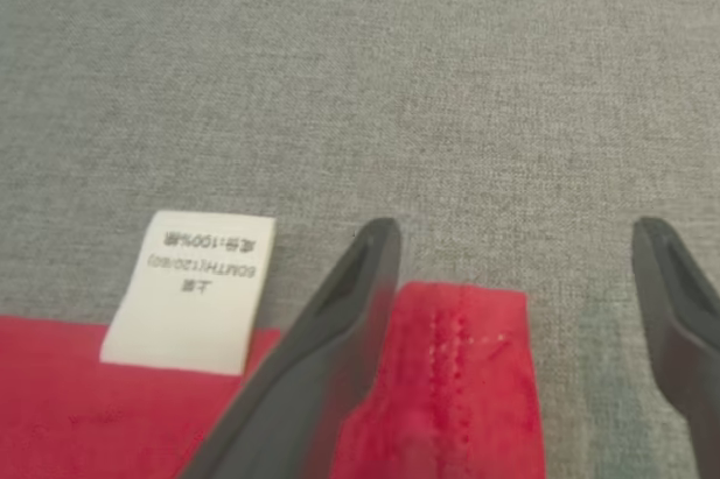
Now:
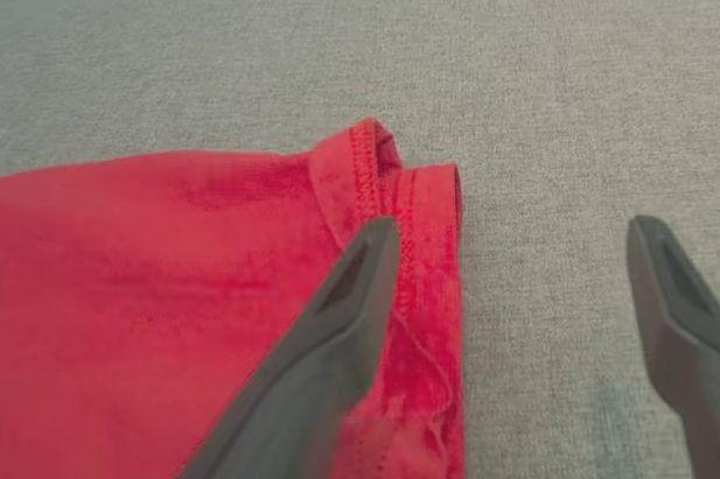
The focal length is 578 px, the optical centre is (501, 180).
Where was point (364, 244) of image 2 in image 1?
on the gripper
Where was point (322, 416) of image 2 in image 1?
on the gripper
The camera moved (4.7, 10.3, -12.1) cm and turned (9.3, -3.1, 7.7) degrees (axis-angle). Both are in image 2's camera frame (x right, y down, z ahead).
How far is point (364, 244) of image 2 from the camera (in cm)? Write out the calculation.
Match in image 1: it moves with the camera, so can't triangulate
Depth: about 9.7 cm
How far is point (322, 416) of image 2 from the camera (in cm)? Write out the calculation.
Match in image 1: it moves with the camera, so can't triangulate
Depth: about 7.4 cm
